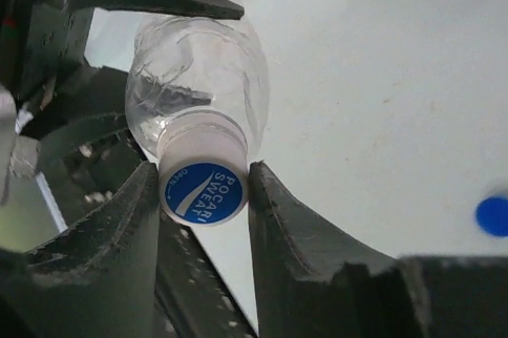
1. Looking at this photo, which side of the white bottle cap at (204,157) holds the blue cap at (498,213), right or left?
right
2. Moving at the same steady speed straight from the camera, which could the gripper reach last, the blue cap at (498,213) or the white bottle cap at (204,157)?
the blue cap
3. Judging sizes from this photo as if everything were the same distance away, would you overestimate or underestimate the size of the blue cap at (498,213) relative to the white bottle cap at (204,157)?
underestimate
4. Would a left-to-right scan of this photo reach the white bottle cap at (204,157) before the blue cap at (498,213)?
yes
5. If objects were handed over in order from the top of the image to the bottom, which of the blue cap at (498,213) or the white bottle cap at (204,157) would be handed over first?
the white bottle cap
